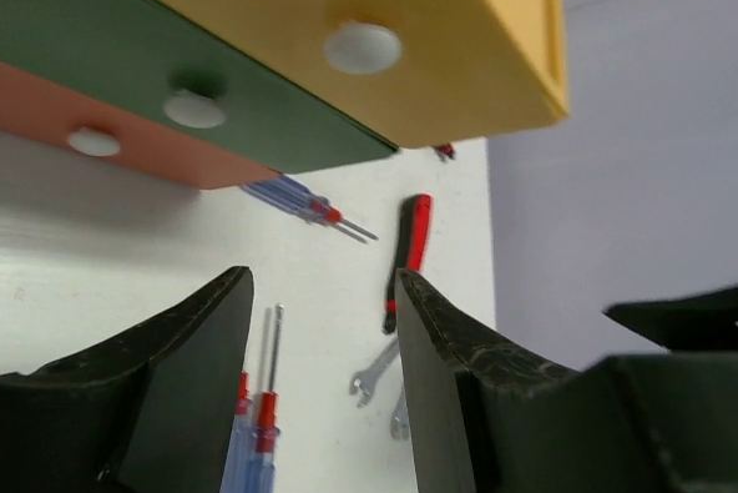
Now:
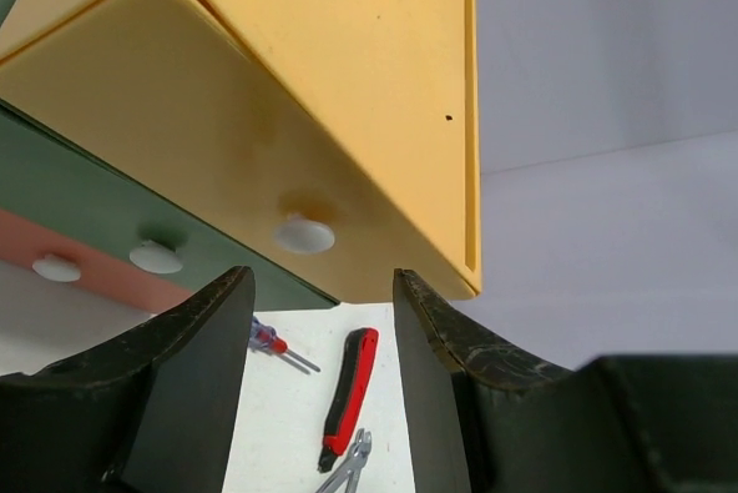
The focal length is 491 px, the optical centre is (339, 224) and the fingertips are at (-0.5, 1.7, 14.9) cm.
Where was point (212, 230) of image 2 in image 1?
[254, 64]
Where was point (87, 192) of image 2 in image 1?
[112, 29]
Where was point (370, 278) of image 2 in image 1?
[443, 104]
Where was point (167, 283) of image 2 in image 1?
[211, 146]
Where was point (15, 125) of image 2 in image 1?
out of view
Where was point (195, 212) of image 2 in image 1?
[231, 40]
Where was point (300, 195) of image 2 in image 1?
out of view
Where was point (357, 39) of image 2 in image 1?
out of view
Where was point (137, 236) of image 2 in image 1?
[170, 84]
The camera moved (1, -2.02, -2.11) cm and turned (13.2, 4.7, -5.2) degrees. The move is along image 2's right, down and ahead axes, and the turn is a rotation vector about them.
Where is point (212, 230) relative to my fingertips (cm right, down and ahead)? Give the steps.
Match in image 1: (254, 64)
Lens distortion: small
Without the rotation = (254, 64) rotated by (-13.2, -4.7, 5.2) degrees = (226, 172)
Disparity in y = 172 - 230 = -58 px
Pixels from centre = 172 - 224 = -52 px
Depth = (focal length · move down - pixels from centre · move ahead) / disparity = (491 · (-2.02) - (-52) · (-2.11)) / (-58) = (-991.82 - 109.72) / (-58) = -1101.54 / (-58) = 19.0 cm
Right of the camera = (x - centre x) · depth / focal length = (212 - 339) · 19.0 / 491 = -4.9 cm
Down from the camera = (y - centre y) · depth / focal length = (230 - 224) · 19.0 / 491 = 0.2 cm
Offset = (right, down, depth) - fingertips = (-4.9, 0.2, 19.0) - (-0.5, 1.7, 14.9) = (-4.4, -1.5, 4.1) cm
Between the fingers? no
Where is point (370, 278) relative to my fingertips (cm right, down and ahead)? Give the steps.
Match in image 1: (443, 104)
Lens distortion: small
Without the rotation = (443, 104) rotated by (-13.2, -4.7, 5.2) degrees = (404, 228)
Disparity in y = 228 - 278 = -50 px
Pixels from centre = 228 - 224 = 4 px
Depth = (focal length · move down - pixels from centre · move ahead) / disparity = (491 · (-2.02) - 4 · (-2.11)) / (-50) = (-991.82 - (-8.44)) / (-50) = -983.38 / (-50) = 19.7 cm
Right of the camera = (x - centre x) · depth / focal length = (370 - 339) · 19.7 / 491 = 1.2 cm
Down from the camera = (y - centre y) · depth / focal length = (278 - 224) · 19.7 / 491 = 2.2 cm
Offset = (right, down, depth) - fingertips = (1.2, 2.2, 19.7) - (-0.5, 1.7, 14.9) = (1.7, 0.5, 4.8) cm
Between the fingers? no
